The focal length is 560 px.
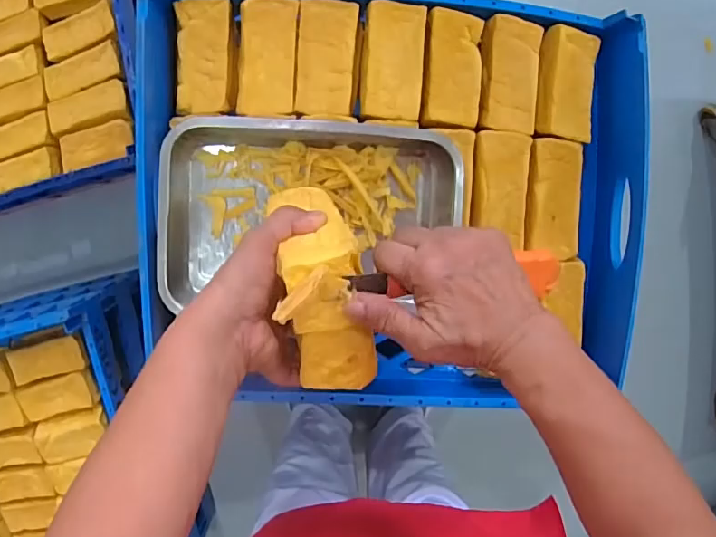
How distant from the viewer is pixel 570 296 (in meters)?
0.634

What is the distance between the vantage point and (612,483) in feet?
0.981

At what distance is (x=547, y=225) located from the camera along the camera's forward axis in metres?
0.617

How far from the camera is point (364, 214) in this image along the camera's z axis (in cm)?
59.0

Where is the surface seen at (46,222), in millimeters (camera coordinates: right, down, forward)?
(-611, -114, 986)

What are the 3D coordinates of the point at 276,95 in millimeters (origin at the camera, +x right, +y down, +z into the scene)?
(-81, -189, 579)

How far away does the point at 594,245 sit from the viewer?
0.664 m

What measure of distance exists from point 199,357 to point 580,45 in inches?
21.20

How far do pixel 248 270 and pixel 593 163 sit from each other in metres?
0.491

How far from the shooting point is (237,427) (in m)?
1.075

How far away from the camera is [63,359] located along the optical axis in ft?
2.387

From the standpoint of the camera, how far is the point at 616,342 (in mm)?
607

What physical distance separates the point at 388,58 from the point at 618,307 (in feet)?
1.247

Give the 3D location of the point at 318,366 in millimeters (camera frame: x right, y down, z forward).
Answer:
(-29, 72, 405)

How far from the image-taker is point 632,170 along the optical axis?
575 mm
